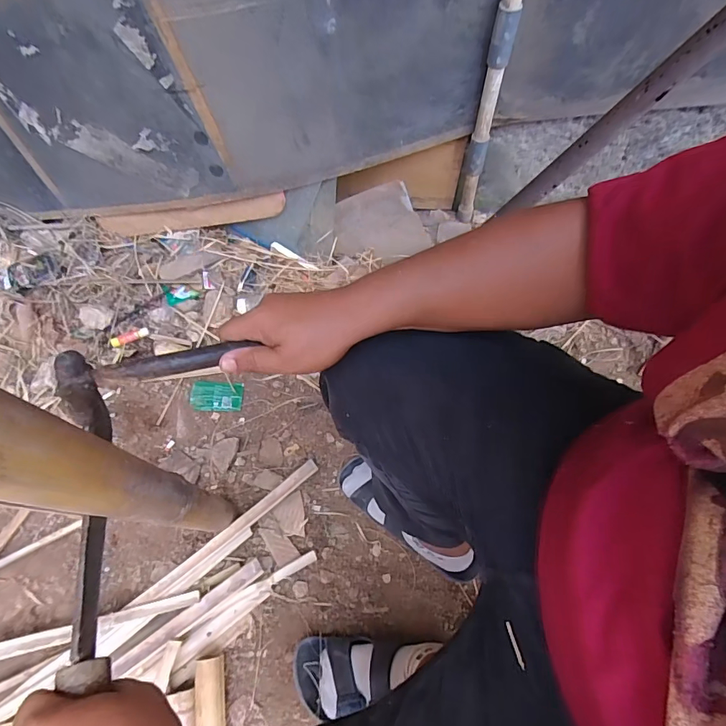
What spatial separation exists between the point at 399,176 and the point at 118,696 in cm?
91.4

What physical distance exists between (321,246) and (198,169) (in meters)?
0.272

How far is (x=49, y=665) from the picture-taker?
63.7 centimetres

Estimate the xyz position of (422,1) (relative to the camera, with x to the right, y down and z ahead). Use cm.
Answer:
(8.7, -52.7, 62.9)

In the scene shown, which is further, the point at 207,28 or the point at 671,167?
the point at 207,28

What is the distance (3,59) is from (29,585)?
883mm

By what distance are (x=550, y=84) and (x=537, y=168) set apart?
0.173 metres

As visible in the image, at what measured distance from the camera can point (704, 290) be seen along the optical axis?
10.77 inches

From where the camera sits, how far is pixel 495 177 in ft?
3.064

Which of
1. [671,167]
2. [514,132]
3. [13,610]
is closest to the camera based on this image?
[671,167]

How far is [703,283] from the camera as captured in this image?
27.1cm

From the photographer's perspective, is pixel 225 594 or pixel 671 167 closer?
pixel 671 167

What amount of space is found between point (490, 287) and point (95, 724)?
0.390 m

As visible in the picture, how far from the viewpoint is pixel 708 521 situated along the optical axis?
0.224 m

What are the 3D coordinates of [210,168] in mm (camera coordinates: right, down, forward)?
(-285, -364, 806)

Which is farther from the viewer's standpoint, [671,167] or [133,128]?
[133,128]

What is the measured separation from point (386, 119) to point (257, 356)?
0.596 m

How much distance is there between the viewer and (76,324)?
90.5cm

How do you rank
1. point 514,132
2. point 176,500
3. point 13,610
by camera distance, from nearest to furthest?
point 176,500
point 13,610
point 514,132

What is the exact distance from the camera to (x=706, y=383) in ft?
0.759

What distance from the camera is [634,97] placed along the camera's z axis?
2.212 feet

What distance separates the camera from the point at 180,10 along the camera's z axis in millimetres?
617

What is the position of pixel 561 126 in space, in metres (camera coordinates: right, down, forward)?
(0.386, -0.460, 0.840)
